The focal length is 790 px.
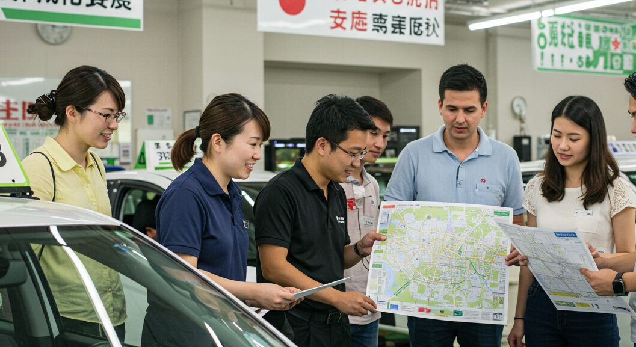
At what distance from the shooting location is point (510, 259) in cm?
262

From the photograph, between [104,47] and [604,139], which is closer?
[604,139]

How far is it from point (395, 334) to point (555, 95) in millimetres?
11281

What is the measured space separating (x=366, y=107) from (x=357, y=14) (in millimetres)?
4489

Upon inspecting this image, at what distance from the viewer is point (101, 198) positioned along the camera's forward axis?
9.22 ft

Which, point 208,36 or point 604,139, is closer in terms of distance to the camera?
point 604,139

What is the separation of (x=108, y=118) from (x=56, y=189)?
30 cm

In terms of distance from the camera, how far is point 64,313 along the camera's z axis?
2.01 metres

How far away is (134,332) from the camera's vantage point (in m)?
1.96

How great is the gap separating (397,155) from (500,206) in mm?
10638

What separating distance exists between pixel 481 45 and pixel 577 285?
13622 mm

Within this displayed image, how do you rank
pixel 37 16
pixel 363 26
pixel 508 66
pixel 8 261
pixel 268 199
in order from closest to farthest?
pixel 8 261, pixel 268 199, pixel 37 16, pixel 363 26, pixel 508 66

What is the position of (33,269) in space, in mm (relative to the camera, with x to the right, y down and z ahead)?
(-660, 223, 1868)

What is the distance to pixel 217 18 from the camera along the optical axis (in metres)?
12.1

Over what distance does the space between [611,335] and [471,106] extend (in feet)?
3.08

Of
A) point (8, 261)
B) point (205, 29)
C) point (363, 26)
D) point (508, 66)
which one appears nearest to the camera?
point (8, 261)

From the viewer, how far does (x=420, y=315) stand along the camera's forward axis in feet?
8.70

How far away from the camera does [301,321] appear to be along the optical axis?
2521 mm

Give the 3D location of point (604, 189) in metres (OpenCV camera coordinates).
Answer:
(1.01, 0.06, 2.72)

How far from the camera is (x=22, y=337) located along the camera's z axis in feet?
6.30

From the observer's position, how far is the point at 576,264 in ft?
7.50

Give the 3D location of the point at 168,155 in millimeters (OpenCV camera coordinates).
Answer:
(-1043, -126, 5547)

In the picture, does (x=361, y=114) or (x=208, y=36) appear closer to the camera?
(x=361, y=114)
